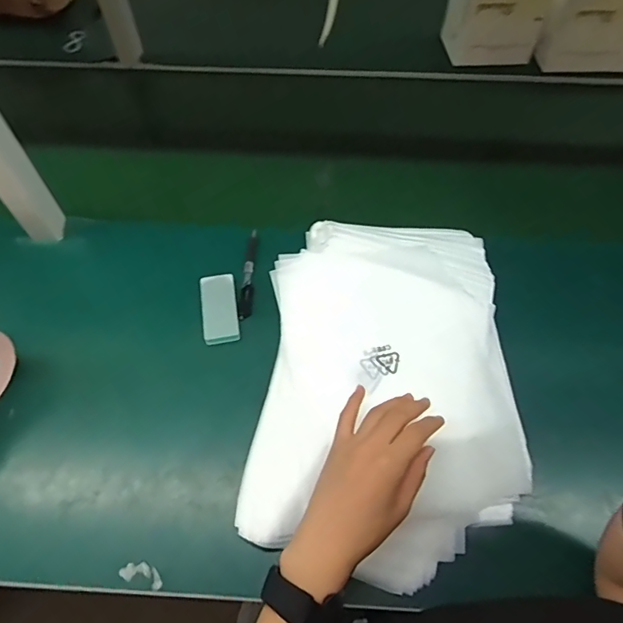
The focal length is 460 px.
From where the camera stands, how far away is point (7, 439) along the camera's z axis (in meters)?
0.555

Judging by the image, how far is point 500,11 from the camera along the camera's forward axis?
0.765 metres

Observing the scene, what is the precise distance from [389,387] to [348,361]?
51mm

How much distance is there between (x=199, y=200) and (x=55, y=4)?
1.789 feet

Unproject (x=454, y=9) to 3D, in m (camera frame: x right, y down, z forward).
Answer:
(0.257, -0.542, 0.820)

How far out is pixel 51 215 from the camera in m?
0.601

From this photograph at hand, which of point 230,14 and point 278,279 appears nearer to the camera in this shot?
point 278,279

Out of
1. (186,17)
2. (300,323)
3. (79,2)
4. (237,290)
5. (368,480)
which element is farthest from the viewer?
(186,17)

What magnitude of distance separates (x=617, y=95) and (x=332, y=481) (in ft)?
3.158

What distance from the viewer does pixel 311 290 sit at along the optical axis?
530 mm

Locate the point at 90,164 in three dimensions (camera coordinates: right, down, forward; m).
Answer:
(-0.396, -0.265, 0.820)

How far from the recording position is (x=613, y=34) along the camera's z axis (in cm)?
82.6

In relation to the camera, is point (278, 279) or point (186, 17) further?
point (186, 17)

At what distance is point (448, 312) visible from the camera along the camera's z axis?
513mm

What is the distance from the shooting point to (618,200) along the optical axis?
2.606 ft

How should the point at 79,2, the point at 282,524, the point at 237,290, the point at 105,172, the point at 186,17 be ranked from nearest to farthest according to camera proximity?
1. the point at 282,524
2. the point at 237,290
3. the point at 105,172
4. the point at 79,2
5. the point at 186,17

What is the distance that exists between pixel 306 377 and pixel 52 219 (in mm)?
407

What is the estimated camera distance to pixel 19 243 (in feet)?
2.060

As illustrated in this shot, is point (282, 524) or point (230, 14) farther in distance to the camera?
point (230, 14)

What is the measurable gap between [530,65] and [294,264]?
2.162ft

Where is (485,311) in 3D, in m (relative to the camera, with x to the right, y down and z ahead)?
(0.199, 0.000, 0.521)

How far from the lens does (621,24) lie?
80.5 cm

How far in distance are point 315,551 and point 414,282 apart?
314mm
